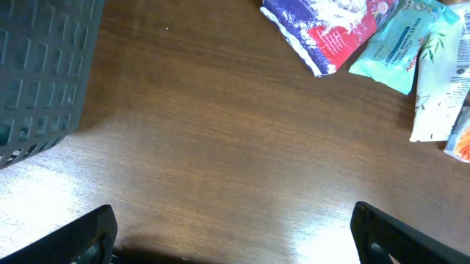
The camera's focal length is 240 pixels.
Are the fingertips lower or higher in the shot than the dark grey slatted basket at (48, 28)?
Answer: lower
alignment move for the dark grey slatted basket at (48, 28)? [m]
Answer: 0.182 metres left, 0.062 metres up
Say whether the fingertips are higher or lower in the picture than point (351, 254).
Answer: higher
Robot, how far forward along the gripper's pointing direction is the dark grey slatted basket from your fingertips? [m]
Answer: 0.179 metres
